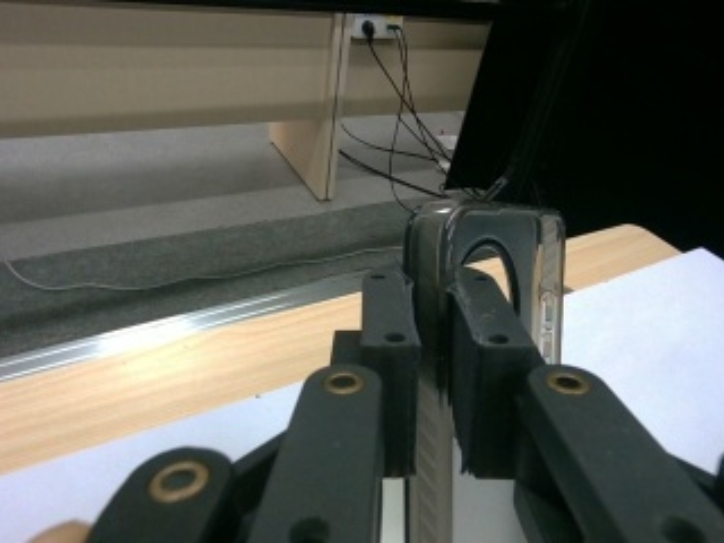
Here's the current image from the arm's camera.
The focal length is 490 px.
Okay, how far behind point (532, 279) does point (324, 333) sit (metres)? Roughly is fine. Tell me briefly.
I'd say 0.3 meters.
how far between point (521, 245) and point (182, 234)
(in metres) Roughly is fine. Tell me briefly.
They're about 1.7 meters apart.
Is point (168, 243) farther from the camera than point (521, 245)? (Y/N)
Y
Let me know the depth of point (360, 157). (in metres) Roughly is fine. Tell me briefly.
About 2.2 meters.
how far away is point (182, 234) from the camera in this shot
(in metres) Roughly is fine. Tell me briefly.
Around 1.6 meters.
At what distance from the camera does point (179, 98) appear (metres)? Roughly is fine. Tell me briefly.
Roughly 1.5 meters.
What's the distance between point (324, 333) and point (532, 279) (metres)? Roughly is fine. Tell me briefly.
I'd say 0.4 meters.
